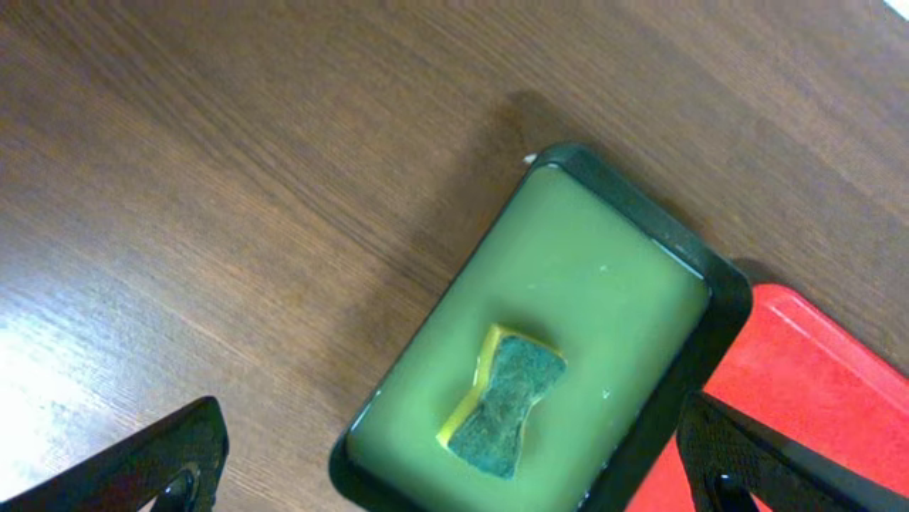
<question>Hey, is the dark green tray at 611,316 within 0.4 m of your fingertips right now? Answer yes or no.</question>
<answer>Yes</answer>
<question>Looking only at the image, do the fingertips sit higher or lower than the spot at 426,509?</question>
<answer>Higher</answer>
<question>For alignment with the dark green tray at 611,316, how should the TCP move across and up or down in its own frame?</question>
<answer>Right by 0.117 m; down by 0.120 m</answer>
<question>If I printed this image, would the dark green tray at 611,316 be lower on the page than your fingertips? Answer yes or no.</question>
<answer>No</answer>
